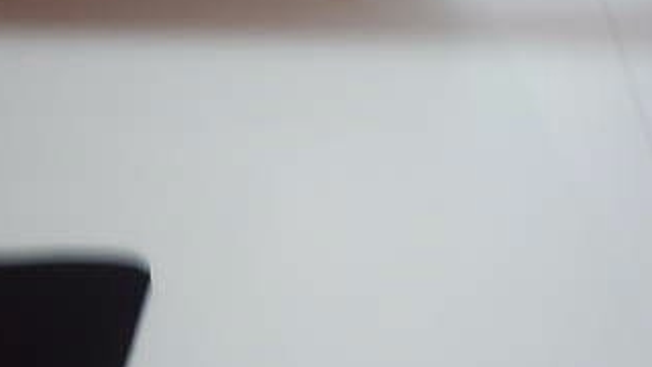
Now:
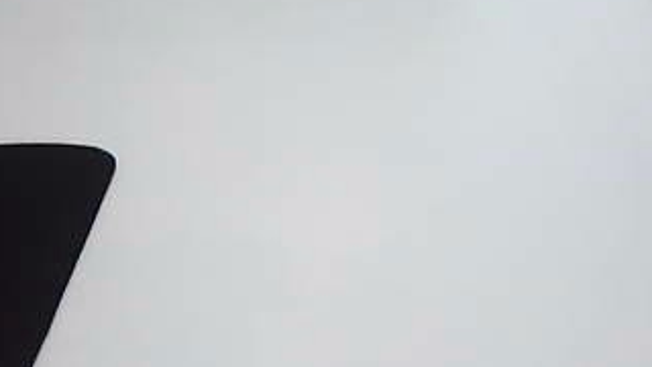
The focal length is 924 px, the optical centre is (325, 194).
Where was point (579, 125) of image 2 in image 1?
[560, 237]
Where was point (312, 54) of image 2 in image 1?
[323, 148]
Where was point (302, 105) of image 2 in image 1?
[314, 207]
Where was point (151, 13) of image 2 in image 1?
[176, 96]
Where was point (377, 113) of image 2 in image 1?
[381, 218]
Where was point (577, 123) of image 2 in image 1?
[559, 234]
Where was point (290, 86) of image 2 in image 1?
[303, 186]
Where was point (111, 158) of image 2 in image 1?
[144, 274]
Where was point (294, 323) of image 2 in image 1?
out of view
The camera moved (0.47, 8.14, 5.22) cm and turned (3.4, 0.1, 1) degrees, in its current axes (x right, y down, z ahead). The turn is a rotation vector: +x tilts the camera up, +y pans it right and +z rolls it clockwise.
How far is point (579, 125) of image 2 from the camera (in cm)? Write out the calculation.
Same point in image 1: (560, 237)
Lens distortion: small
Corrected for the turn = (560, 237) rotated by (-3.4, -0.1, -1) degrees = (561, 288)
Disparity in y = 288 - 125 = 163 px
Pixels from centre = 288 - 194 = 94 px
Depth = (focal length * move down - pixels from centre * move ahead) / disparity = (924 * 8.14 - 94 * 5.22) / 163 = (7521.36 - 490.68) / 163 = 7030.68 / 163 = 43.1 cm
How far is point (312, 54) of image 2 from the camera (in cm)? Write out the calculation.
Same point in image 1: (323, 148)
Lens distortion: small
Corrected for the turn = (323, 148) rotated by (-3.4, -0.1, -1) degrees = (321, 203)
Disparity in y = 203 - 54 = 149 px
Pixels from centre = 203 - 194 = 9 px
Depth = (focal length * move down - pixels from centre * move ahead) / disparity = (924 * 8.14 - 9 * 5.22) / 149 = (7521.36 - 46.98) / 149 = 7474.38 / 149 = 50.2 cm
